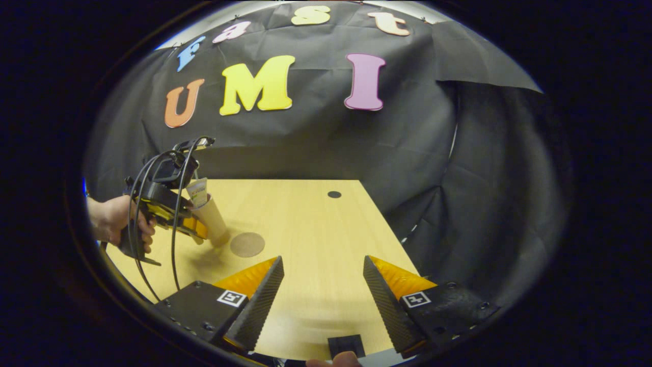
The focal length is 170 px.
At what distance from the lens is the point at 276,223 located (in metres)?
0.443

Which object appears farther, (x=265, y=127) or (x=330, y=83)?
(x=265, y=127)

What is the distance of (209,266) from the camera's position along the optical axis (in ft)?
0.854

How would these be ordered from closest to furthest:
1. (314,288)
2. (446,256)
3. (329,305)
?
(329,305)
(314,288)
(446,256)

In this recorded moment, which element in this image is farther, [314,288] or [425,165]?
[425,165]

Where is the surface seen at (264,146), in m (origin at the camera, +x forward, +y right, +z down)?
(0.648, -0.273, -0.206)

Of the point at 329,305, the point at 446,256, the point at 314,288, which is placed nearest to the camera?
the point at 329,305

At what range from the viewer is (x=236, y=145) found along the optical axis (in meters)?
0.629

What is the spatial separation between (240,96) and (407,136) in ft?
2.500

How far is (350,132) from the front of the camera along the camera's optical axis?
63.2cm

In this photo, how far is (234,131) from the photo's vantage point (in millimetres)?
601

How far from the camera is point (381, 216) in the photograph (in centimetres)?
49.9

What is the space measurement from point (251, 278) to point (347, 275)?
0.259 m

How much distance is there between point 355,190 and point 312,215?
249mm

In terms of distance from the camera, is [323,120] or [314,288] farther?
[323,120]

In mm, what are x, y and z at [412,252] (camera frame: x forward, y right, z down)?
(829, 525, 448)

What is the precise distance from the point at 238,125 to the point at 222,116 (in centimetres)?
10.4

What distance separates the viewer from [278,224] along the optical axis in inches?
17.48

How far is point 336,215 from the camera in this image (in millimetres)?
500

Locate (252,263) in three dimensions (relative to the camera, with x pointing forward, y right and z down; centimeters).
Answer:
(30.2, -16.8, 19.3)

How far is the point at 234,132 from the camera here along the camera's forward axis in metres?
0.602

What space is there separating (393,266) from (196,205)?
0.376 meters

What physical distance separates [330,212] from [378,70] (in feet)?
2.185
